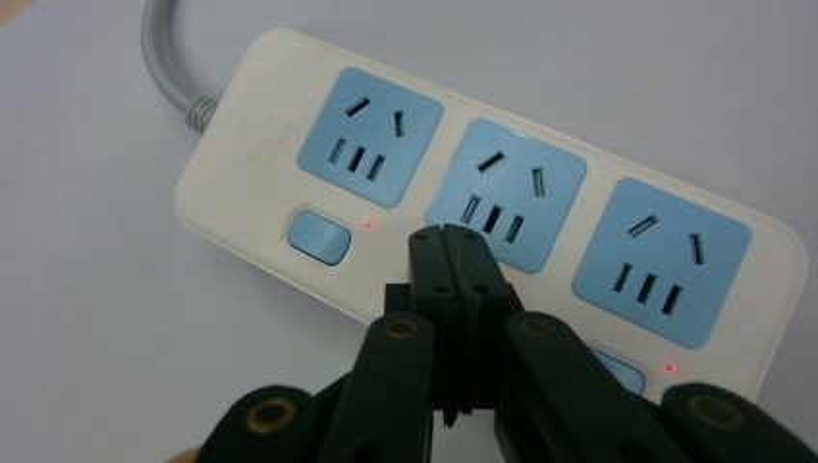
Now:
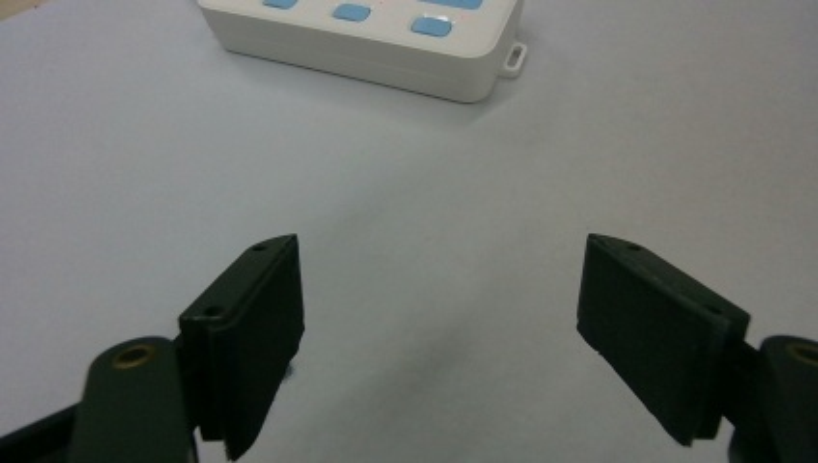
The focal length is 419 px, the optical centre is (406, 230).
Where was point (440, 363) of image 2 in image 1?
out of view
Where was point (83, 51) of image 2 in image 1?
[26, 196]
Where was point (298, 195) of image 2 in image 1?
out of view
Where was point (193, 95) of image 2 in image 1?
[195, 329]
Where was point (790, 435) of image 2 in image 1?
on the gripper
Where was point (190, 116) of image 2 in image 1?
[195, 376]
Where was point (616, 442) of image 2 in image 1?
out of view
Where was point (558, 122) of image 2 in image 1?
out of view
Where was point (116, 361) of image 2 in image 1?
on the gripper
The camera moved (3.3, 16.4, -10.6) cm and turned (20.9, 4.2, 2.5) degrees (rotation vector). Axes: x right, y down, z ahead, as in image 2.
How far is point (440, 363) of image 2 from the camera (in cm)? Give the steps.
Same point in image 1: out of view, so can't triangulate
Depth ≈ 14.5 cm
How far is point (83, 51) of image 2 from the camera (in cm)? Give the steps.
Same point in image 1: (26, 196)
Lens distortion: small
Without the rotation = (26, 196) rotated by (-20.9, -4.2, -2.5) degrees = (-52, 376)
Shift in y = 376 − 51 = 325 px
Pixels from centre = 376 − 230 = 146 px
Depth = (focal length × move down − pixels from centre × move ahead) / shift = (419 × 16.4 − 146 × (-10.6)) / 325 = (6871.6 − (-1547.6)) / 325 = 8419.2 / 325 = 25.9 cm
